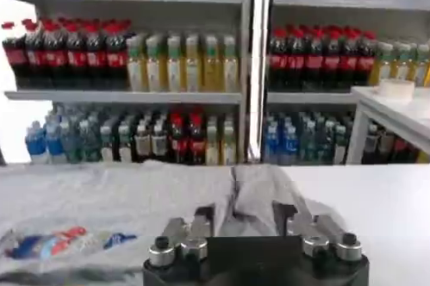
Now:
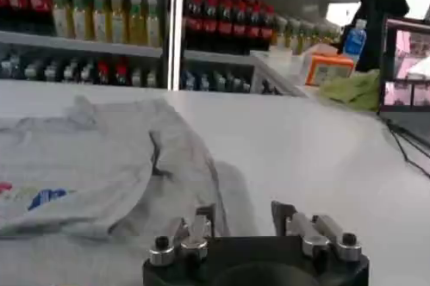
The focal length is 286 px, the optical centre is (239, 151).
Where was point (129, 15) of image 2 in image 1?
[205, 60]
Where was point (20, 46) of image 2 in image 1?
[97, 103]
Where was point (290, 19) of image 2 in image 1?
[395, 43]
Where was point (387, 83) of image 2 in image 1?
out of view
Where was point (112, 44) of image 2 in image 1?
[186, 93]
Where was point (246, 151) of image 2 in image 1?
out of view
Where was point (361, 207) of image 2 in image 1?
out of view
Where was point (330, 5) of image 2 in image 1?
out of view
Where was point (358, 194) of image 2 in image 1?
out of view
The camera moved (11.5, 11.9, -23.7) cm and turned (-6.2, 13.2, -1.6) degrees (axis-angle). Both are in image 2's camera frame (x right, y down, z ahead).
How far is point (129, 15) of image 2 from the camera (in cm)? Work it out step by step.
Match in image 1: (205, 60)
Lens distortion: small
Without the rotation = (205, 60) rotated by (6.2, -13.2, 1.6) degrees = (135, 16)
Parallax in x = 135 - 129 = 6 px, too small to triangulate
Depth ≈ 122.5 cm
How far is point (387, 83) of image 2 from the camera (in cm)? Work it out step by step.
Match in image 1: out of view, so can't triangulate
Depth ≈ 72.9 cm
